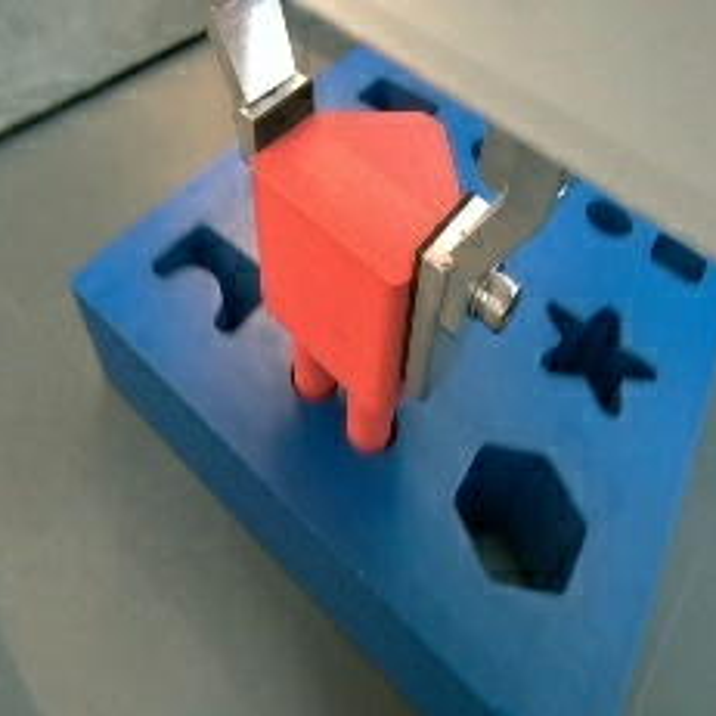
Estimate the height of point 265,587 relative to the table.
It's 0.0 inches up.
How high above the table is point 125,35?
It's 0.6 inches up.
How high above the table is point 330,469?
It's 1.9 inches up.
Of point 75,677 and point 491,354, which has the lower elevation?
Point 75,677 is lower.
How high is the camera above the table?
The camera is at 7.6 inches.
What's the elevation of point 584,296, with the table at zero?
It's 2.0 inches up.
